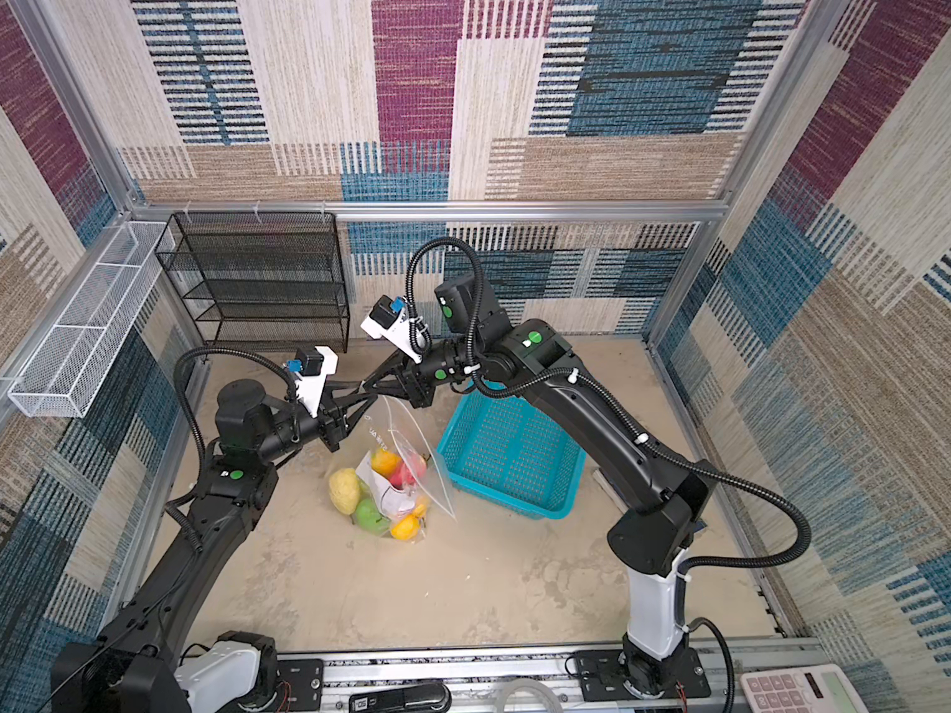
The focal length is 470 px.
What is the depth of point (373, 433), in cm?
74.1
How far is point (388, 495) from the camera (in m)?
0.767
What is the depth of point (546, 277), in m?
1.131
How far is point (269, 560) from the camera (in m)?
0.878
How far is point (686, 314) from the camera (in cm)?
113.1
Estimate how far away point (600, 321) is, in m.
1.233
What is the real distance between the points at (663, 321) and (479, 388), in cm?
87.9
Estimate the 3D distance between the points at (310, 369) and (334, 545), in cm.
43.1
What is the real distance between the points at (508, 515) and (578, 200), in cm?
65.5
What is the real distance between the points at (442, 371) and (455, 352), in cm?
3.1
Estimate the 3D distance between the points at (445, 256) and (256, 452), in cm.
68.8
